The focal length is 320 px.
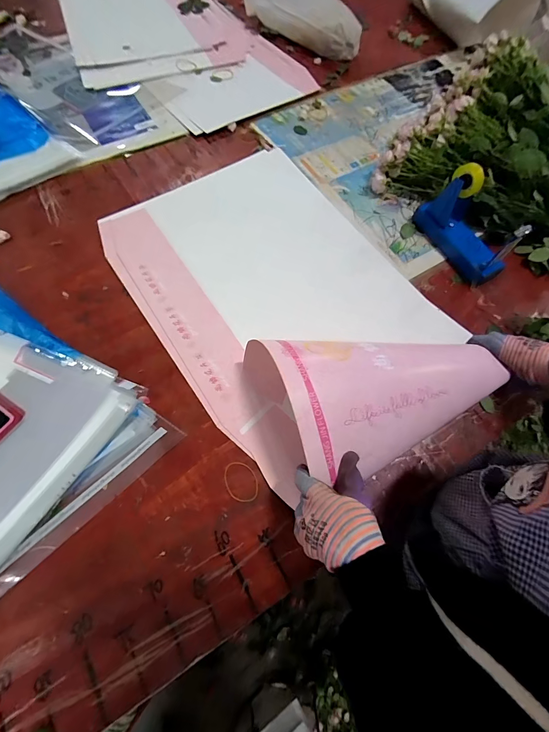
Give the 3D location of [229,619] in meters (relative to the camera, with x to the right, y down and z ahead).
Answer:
(-0.058, 0.327, 0.411)

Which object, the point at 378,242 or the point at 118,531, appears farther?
the point at 378,242

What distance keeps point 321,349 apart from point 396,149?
501 mm

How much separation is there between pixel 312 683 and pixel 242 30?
2.087 meters

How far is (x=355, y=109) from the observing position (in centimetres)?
86.3

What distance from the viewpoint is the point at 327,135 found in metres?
0.806

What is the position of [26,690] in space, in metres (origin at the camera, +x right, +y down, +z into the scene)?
(-0.288, 0.378, 0.370)

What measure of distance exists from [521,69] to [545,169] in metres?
0.236

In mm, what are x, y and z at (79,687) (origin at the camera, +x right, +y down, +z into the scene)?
(-230, 380, 377)

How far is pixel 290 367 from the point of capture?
0.415 metres

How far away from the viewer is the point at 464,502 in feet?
1.409

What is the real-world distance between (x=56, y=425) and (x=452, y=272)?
75.7 centimetres

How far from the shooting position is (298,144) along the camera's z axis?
78.9 centimetres

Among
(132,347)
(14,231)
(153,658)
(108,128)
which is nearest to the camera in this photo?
(153,658)

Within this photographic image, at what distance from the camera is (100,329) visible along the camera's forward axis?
0.563 m

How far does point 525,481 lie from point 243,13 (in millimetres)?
1525

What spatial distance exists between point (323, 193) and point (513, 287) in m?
0.444

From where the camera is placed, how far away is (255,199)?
0.679m

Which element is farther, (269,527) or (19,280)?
(19,280)

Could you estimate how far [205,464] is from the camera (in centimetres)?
48.0

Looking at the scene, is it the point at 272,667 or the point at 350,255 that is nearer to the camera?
the point at 350,255

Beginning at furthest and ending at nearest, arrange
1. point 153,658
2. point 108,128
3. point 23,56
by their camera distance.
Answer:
point 23,56, point 108,128, point 153,658

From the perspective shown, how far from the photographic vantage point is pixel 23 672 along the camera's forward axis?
0.380 meters
